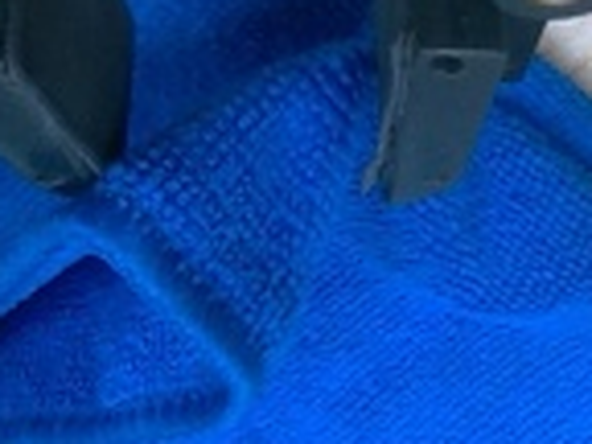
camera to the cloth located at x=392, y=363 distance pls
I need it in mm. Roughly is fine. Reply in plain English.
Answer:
Close to 165 millimeters.
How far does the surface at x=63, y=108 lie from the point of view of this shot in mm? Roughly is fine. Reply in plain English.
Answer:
Roughly 82 millimeters from the viewpoint.
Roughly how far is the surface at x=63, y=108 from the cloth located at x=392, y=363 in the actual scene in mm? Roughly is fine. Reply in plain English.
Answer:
Somewhere around 98 millimeters.
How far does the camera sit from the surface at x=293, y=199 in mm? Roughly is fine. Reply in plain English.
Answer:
It's about 95 millimeters away.
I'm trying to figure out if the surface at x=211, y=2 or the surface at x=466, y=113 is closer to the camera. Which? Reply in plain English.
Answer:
The surface at x=466, y=113 is closer to the camera.
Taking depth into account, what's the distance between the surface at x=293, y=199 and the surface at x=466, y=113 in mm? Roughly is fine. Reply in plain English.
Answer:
They're about 22 millimeters apart.
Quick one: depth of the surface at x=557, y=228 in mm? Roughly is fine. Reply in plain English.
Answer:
That's 138 millimeters.
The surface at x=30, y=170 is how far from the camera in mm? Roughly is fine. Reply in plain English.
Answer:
It's roughly 91 millimeters from the lens.
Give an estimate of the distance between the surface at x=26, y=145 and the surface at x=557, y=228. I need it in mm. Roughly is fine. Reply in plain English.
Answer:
About 85 millimeters apart.
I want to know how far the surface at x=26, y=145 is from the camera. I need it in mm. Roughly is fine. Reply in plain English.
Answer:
The depth is 86 millimeters.
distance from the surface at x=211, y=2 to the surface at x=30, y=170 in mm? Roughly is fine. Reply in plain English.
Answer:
approx 38 millimeters
